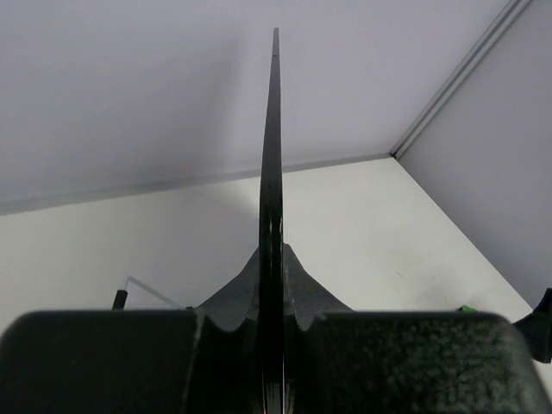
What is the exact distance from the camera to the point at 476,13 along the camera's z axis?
0.67m

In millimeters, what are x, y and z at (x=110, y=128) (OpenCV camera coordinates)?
(-224, -113, 449)

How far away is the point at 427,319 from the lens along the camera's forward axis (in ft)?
0.11

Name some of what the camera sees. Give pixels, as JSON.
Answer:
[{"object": "board", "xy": [273, 172]}]

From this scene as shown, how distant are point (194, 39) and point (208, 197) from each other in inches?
10.64

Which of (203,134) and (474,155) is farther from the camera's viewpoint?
(474,155)

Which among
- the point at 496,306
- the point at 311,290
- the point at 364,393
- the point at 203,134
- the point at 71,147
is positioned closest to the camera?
the point at 364,393

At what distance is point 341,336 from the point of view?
0.03m

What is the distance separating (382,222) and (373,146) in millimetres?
237

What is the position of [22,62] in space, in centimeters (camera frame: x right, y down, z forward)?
(-26.0, -15.2, 34.0)

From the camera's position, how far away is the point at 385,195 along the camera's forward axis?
0.83 metres

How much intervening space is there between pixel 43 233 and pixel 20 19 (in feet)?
0.86

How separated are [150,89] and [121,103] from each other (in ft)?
0.13

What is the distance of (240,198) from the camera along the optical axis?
635 millimetres

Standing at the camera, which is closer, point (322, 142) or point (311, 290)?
point (311, 290)

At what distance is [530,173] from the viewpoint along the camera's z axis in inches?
29.61

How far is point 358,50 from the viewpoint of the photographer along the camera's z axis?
577 millimetres

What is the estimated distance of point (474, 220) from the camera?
0.86 m
